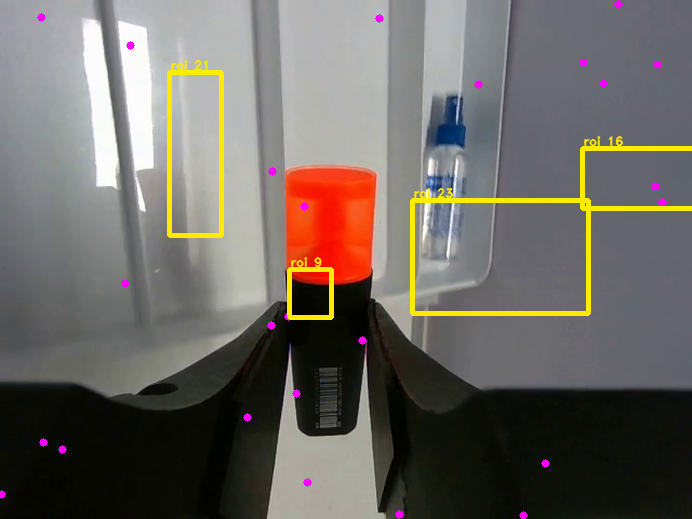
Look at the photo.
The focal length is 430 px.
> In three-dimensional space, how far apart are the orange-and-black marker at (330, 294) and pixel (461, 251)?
Approximately 244 millimeters.
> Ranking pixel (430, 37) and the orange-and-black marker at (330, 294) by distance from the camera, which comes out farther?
Pixel (430, 37) is the farther one.
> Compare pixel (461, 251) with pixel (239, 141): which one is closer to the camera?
Pixel (239, 141) sits closer.
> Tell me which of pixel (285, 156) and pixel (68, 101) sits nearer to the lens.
Pixel (68, 101) is the nearer one.
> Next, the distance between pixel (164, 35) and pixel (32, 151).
Approximately 89 millimeters.
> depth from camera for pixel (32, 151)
About 201 millimeters.
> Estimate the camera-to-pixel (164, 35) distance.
It's roughly 222 millimeters from the lens.
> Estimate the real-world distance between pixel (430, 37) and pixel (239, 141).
Looks like 177 millimeters.
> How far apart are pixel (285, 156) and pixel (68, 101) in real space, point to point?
Around 117 millimeters.
